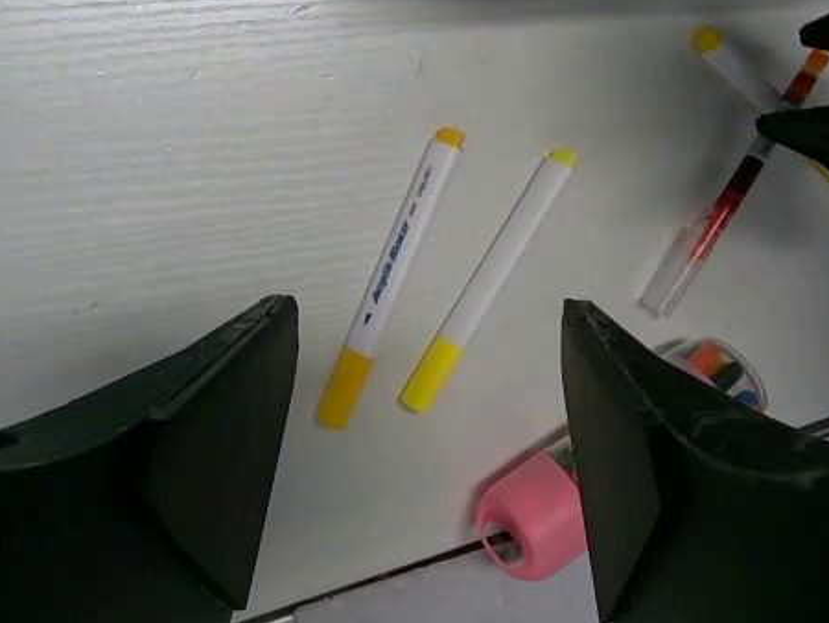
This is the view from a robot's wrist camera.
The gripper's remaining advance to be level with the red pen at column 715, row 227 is 5 inches.
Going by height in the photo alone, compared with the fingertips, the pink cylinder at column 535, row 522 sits lower.
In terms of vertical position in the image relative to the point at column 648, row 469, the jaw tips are further up.
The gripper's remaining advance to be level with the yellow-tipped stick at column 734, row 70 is 7 inches.
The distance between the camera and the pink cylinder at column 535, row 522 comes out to 11 inches.
